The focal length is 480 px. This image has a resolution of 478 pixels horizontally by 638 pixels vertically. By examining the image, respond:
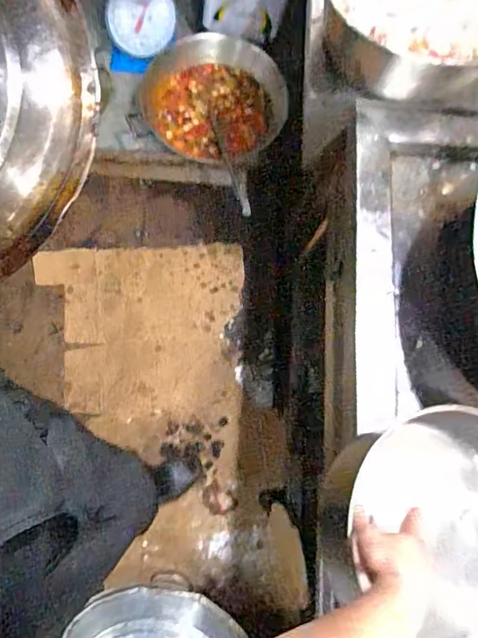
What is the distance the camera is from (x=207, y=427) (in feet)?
4.608

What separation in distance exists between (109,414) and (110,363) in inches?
6.29

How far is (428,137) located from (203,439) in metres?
0.945

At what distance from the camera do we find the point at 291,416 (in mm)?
1446

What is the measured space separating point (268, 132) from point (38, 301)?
901 mm

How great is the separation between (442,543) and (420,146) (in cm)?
64.3

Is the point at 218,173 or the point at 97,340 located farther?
the point at 218,173

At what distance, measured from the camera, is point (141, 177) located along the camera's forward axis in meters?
1.665

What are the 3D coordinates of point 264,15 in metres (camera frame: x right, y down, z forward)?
(0.061, -0.921, 1.479)

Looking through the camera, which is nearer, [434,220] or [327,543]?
[434,220]

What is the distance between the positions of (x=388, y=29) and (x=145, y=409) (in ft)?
3.550

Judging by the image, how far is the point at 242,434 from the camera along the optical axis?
1.440m

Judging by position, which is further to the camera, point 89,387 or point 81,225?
point 81,225

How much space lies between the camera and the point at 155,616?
3.502ft

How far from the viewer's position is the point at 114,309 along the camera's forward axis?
1496 mm

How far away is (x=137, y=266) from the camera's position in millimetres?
1529

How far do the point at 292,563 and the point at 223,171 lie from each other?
121.9 centimetres

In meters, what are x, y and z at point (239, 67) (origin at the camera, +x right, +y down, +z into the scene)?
(-0.014, -0.778, 1.498)

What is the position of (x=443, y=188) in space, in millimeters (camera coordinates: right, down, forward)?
(341, -225, 892)

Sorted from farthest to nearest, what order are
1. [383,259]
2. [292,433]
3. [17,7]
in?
[292,433] > [383,259] > [17,7]

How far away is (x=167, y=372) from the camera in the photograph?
1.464 meters

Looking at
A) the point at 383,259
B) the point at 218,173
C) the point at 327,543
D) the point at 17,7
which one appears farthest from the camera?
the point at 218,173

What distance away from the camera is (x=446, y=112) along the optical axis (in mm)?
910
